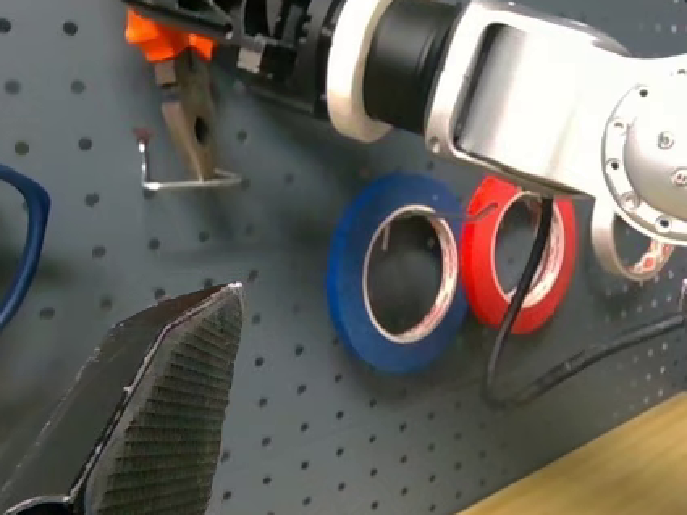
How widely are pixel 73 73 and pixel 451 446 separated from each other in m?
0.34

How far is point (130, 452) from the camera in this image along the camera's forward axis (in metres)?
0.07

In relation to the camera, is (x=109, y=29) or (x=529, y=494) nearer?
(x=109, y=29)

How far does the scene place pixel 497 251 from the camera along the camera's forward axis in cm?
42.6

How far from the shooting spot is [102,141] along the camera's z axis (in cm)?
28.8

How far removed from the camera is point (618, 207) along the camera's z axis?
0.650 feet

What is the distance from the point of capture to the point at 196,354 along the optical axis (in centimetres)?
8.6

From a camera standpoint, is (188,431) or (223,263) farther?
(223,263)

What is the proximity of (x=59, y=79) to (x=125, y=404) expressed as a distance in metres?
0.25

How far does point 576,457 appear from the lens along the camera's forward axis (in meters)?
0.49

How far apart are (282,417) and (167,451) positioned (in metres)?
0.31

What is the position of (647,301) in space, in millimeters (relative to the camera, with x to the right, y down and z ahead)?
(276, 40, 558)

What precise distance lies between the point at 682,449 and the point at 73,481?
54.9 centimetres

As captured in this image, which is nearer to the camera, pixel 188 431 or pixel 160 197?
pixel 188 431

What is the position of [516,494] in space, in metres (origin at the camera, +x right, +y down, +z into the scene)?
(0.125, 0.173, 0.454)

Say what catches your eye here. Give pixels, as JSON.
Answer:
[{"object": "wire hook", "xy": [186, 184]}]

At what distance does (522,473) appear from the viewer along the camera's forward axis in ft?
1.67

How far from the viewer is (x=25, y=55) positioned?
0.27 metres
